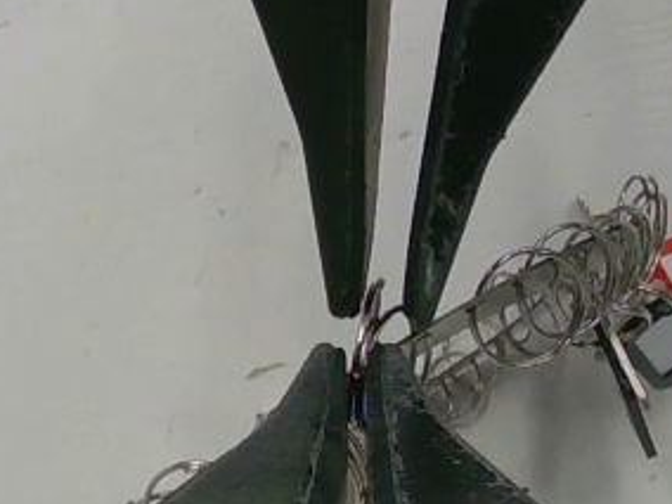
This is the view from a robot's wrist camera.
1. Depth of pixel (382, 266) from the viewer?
32.0 centimetres
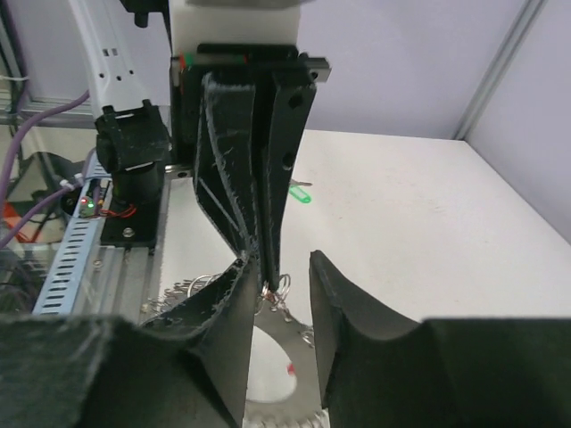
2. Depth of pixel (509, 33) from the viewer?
76.7 centimetres
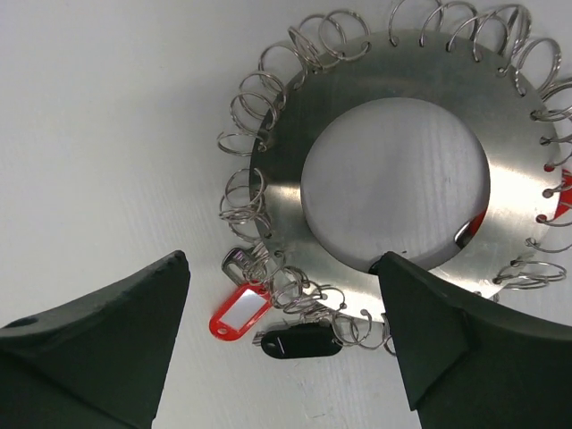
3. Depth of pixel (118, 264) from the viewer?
21.3 centimetres
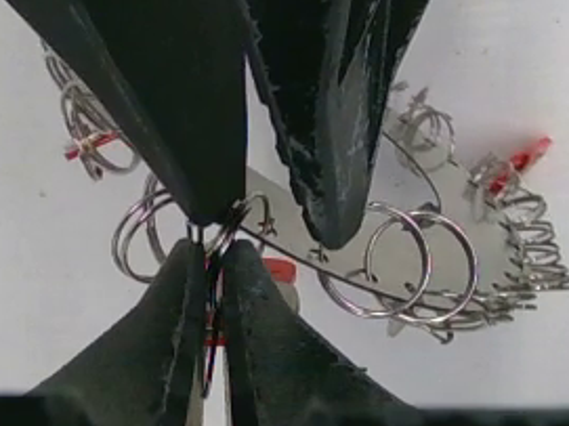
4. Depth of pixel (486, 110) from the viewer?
31.0 centimetres
